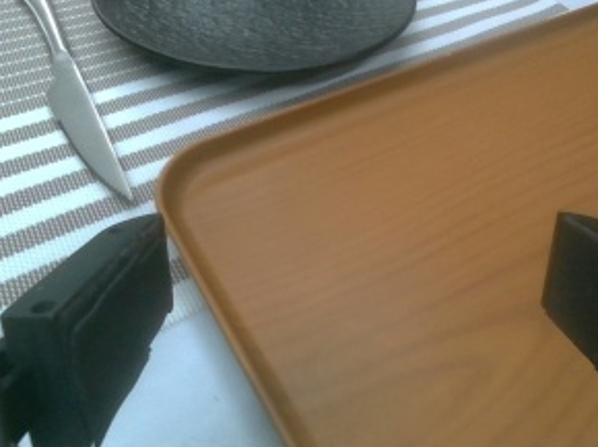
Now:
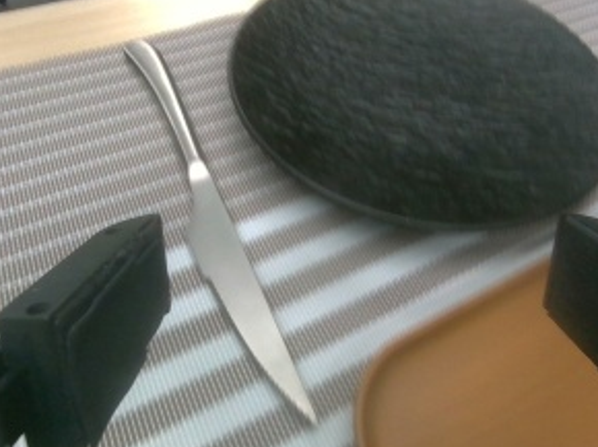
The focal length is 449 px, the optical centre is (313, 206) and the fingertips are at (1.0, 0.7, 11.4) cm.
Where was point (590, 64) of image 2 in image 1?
out of view
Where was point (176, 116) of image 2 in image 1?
[49, 26]
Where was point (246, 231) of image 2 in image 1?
[100, 96]
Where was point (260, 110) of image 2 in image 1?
[118, 12]
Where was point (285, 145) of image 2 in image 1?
[136, 32]
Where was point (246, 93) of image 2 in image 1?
[106, 2]
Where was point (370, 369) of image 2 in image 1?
[168, 165]
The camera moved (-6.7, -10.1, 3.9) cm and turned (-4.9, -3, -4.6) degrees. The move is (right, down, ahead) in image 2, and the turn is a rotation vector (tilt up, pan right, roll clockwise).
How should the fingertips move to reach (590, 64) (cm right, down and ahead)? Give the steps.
Match in image 1: out of view, so can't triangulate
Depth ≈ 25.5 cm
Right of the camera ≈ 15.9 cm
Down from the camera ≈ -8.1 cm
Offset = (right, down, depth) - fingertips = (15.9, -8.1, 25.5) - (1.0, 0.7, 11.4) = (14.9, -8.8, 14.1) cm
Between the fingers? no
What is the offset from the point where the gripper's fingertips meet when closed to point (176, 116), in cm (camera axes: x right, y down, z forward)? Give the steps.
Match in image 1: (49, 26)
Lens distortion: small
Corrected for the turn = (49, 26) rotated by (4.9, 3, 4.6) degrees = (87, -35)
Disparity in y = -35 - 116 = -151 px
Pixels from centre = -35 - 206 = -241 px
Depth = (focal length · move down - pixels from centre · move ahead) / disparity = (449 · (-10.1) - (-241) · 3.9) / (-151) = (-4534.9 - (-939.9)) / (-151) = -3595 / (-151) = 23.8 cm
Right of the camera = (x - centre x) · depth / focal length = (176 - 313) · 23.8 / 449 = -7.3 cm
Down from the camera = (y - centre y) · depth / focal length = (116 - 206) · 23.8 / 449 = -4.8 cm
Offset = (right, down, depth) - fingertips = (-7.3, -4.8, 23.8) - (1.0, 0.7, 11.4) = (-8.3, -5.5, 12.4) cm
Between the fingers? no
